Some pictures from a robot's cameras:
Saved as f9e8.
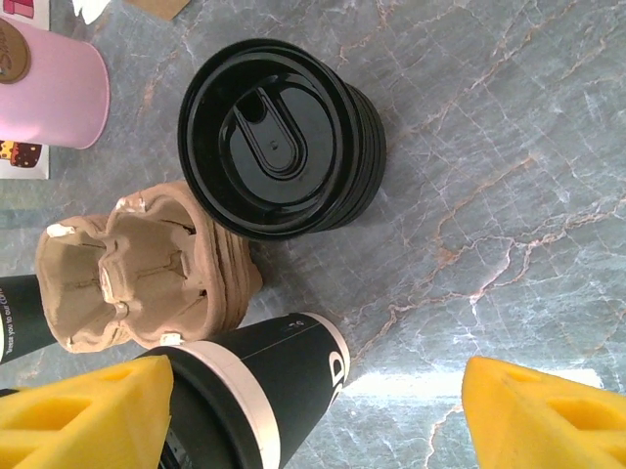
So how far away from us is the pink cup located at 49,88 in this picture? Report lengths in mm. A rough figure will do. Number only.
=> 322
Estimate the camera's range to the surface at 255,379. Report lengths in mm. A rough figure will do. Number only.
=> 168
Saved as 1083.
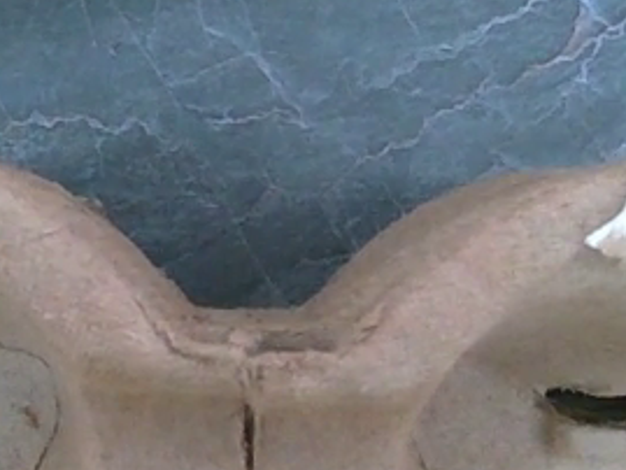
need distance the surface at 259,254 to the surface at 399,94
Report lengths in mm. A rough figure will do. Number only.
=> 34
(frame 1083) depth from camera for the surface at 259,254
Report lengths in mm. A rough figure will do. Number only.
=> 150
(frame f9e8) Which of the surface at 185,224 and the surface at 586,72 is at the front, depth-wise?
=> surface at 586,72
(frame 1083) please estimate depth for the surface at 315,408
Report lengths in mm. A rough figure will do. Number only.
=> 76
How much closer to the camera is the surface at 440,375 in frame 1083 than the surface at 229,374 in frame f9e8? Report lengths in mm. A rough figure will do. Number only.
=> 86
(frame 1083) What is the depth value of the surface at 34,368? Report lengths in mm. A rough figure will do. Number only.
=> 97
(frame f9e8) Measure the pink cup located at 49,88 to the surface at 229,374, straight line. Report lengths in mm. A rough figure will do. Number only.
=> 307
